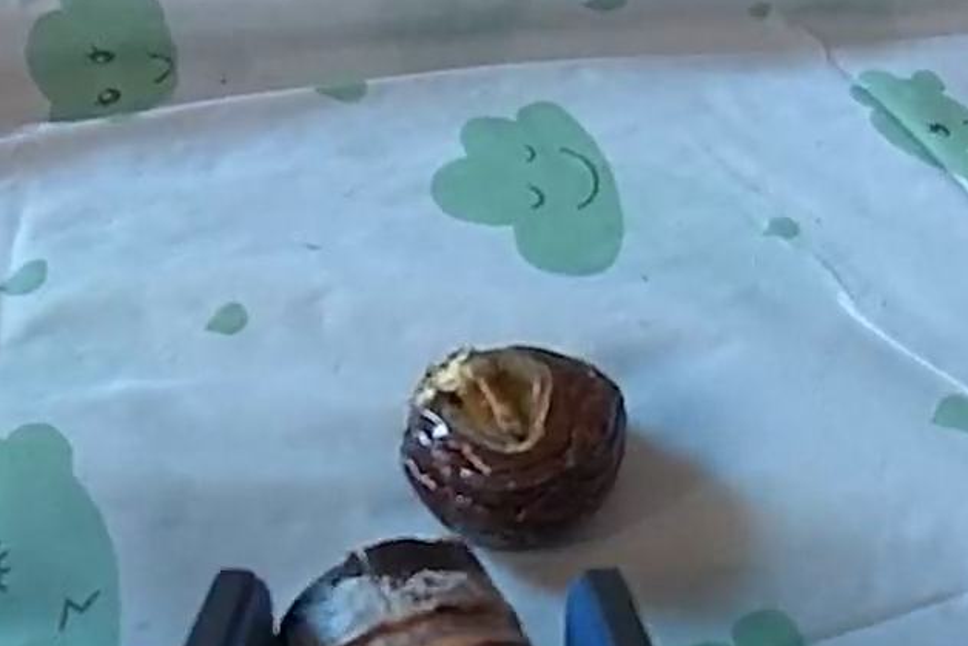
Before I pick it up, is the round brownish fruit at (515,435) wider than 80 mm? No.
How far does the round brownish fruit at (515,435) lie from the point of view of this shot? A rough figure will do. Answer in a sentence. The z-distance from the camera to the round brownish fruit at (515,435) is 15 cm.
